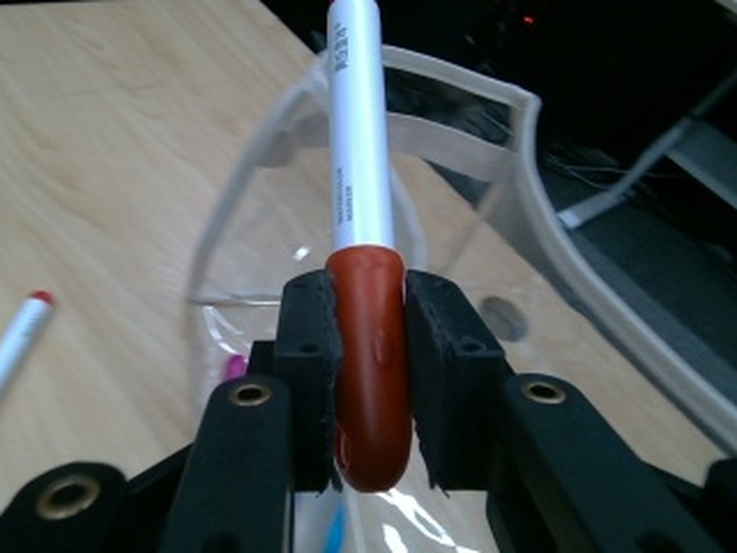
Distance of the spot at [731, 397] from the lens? The camera is 58.6 inches from the spot at [731, 397].
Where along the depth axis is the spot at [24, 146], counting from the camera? Estimated at 15.3 inches.
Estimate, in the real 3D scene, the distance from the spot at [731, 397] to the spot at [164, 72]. Close to 65.7 inches.
